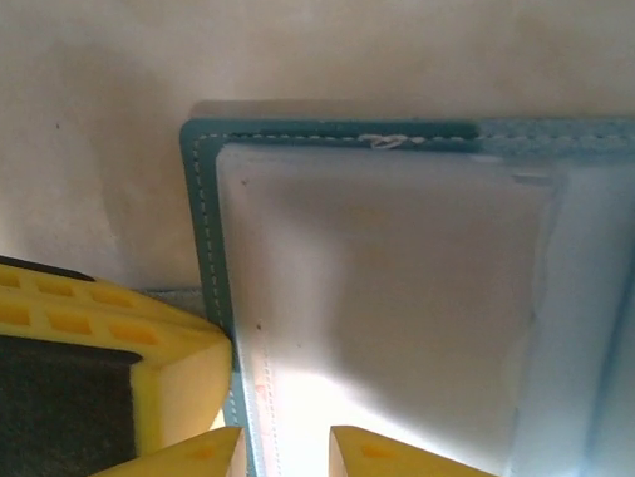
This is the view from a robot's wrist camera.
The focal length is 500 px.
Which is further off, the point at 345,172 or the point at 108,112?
That would be the point at 108,112.
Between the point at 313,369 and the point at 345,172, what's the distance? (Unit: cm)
Around 4.4 centimetres.
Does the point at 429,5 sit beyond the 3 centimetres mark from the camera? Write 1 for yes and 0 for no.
1
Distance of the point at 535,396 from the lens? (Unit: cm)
It's about 8.6 centimetres away.
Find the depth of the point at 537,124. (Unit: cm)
Looks like 7.8 centimetres.
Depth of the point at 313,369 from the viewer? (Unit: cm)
Looks like 10.4 centimetres.
